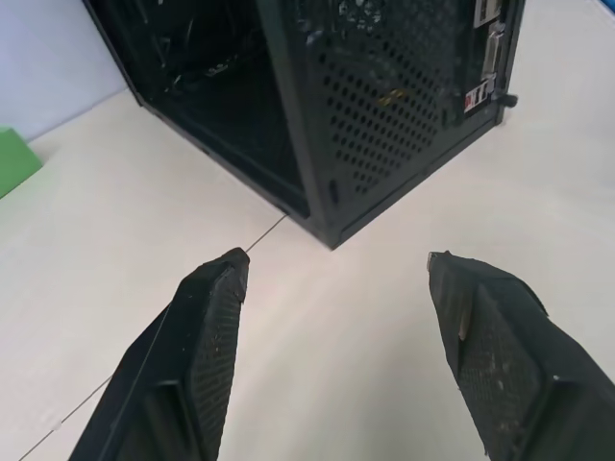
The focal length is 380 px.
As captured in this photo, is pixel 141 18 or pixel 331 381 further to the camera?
pixel 141 18

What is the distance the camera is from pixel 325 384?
0.182 meters

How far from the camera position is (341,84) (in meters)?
0.180

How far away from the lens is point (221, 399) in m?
0.077

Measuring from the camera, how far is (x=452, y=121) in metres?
0.264

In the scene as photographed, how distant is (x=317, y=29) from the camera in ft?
0.513

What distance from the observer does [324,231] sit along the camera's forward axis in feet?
0.799

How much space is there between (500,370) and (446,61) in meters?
0.209

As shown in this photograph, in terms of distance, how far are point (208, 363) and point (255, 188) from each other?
9.77 inches

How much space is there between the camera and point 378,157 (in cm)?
23.0

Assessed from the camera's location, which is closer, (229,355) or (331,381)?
(229,355)

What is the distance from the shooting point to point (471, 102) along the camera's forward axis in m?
0.269

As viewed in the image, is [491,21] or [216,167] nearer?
[491,21]

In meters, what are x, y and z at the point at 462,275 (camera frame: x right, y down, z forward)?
(0.034, 0.009, 0.082)

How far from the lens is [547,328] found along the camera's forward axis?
0.063 metres

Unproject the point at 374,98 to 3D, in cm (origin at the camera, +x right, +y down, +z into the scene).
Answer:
(3.5, -7.1, 20.0)

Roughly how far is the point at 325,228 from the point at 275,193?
0.196ft

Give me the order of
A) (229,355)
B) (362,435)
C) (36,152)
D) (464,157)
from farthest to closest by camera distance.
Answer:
(36,152), (464,157), (362,435), (229,355)

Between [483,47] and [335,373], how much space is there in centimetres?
22.3

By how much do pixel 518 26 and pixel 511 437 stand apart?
283 mm

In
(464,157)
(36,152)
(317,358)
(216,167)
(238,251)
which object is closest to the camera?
(238,251)

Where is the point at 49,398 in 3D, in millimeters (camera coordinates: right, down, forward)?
(-156, 101, 227)

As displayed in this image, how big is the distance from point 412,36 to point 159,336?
19.5 centimetres
